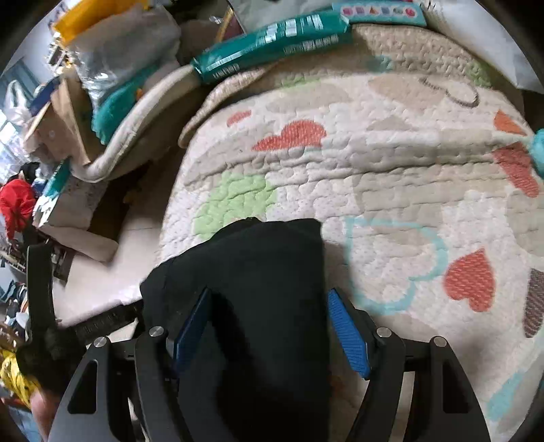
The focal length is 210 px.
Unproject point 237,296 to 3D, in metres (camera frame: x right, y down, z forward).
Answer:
(-0.019, 0.036, 0.118)

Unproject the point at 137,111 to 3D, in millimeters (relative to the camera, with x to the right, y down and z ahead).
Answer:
(-299, -279, 343)

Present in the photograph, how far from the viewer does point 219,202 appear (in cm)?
23.8

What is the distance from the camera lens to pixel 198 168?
287 millimetres

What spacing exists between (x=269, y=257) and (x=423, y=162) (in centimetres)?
18.0

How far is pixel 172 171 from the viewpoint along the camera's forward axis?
3.285ft

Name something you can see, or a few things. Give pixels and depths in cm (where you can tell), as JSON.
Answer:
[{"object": "black pants", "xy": [265, 289], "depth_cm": 11.7}, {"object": "heart-patterned quilt", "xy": [391, 177], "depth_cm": 17.7}, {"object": "teal package", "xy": [272, 37]}]

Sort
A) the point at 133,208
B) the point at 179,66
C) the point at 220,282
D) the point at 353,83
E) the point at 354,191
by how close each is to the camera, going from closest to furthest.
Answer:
the point at 220,282
the point at 354,191
the point at 353,83
the point at 179,66
the point at 133,208

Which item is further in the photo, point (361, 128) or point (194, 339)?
point (361, 128)

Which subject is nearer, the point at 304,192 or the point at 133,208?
the point at 304,192

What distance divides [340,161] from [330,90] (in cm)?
17.0

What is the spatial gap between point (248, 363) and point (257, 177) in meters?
0.189

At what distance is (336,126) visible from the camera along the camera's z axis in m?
0.221

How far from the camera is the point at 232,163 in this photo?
0.252m

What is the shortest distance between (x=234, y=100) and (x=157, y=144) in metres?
0.208

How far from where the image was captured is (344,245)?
173 mm

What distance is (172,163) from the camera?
103.7 centimetres

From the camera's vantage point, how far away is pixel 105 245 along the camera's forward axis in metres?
0.853
